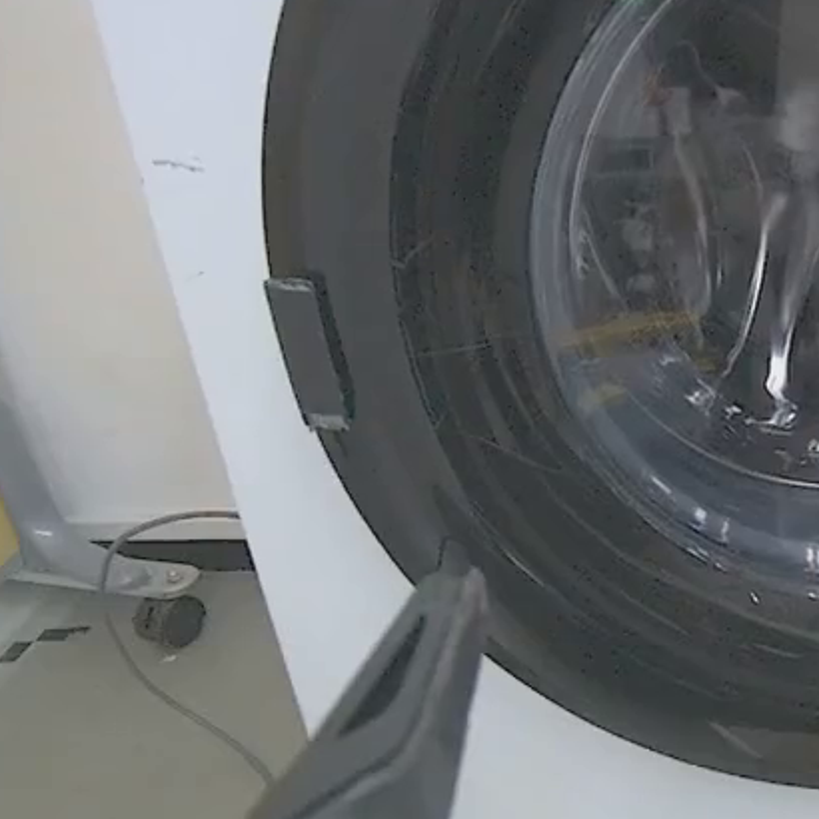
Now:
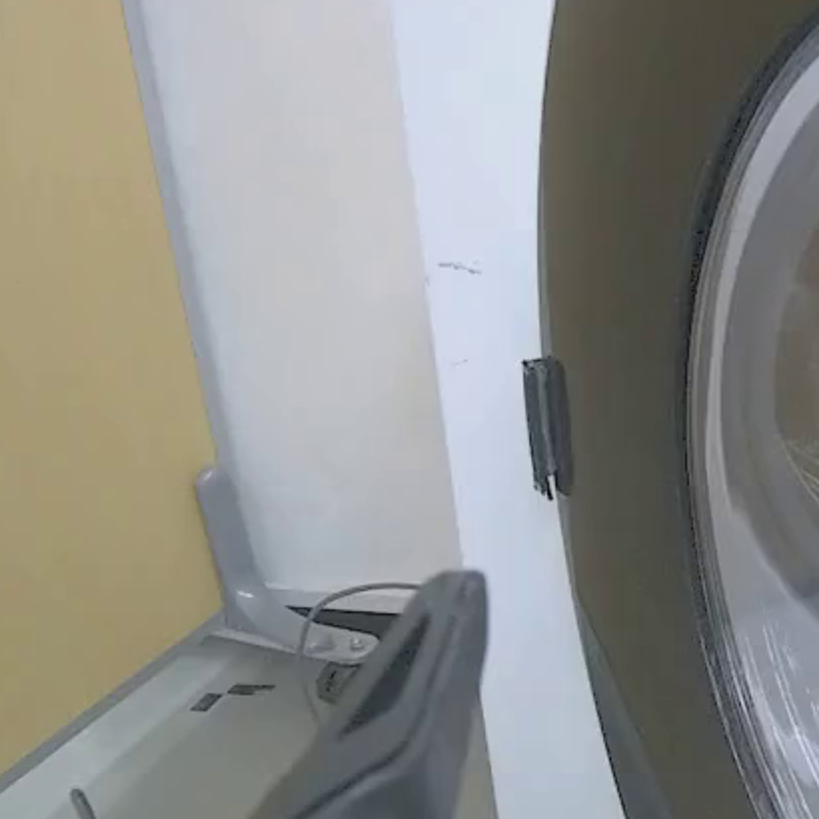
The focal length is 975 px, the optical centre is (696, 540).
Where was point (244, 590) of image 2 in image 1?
[41, 527]
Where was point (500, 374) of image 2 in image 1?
[242, 289]
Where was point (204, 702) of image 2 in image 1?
[12, 652]
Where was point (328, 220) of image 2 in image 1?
[79, 110]
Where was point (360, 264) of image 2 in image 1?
[123, 159]
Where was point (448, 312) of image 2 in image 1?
[173, 218]
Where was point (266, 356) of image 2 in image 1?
[29, 269]
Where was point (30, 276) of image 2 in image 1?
out of view
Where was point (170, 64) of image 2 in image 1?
out of view
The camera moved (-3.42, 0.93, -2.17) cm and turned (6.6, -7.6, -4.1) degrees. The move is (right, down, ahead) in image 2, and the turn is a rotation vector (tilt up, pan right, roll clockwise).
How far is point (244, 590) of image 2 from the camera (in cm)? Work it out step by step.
Match in image 1: (41, 527)
Lens distortion: too large to triangulate
Depth ~ 113.4 cm
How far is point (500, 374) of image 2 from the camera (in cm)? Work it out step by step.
Match in image 1: (242, 289)
Lens distortion: small
With the camera's turn undone = (242, 289) rotated by (-6.6, 7.6, 4.1) degrees = (413, 390)
Parallax in x = 413 - 500 = -87 px
Pixels from centre = 413 - 696 = -283 px
Depth = (focal length * move right - pixels from centre * move ahead) / parallax = (975 * (-3.42) - (-283) * (-2.17)) / (-87) = (-3334.5 - 614.11) / (-87) = -3948.61 / (-87) = 45.4 cm
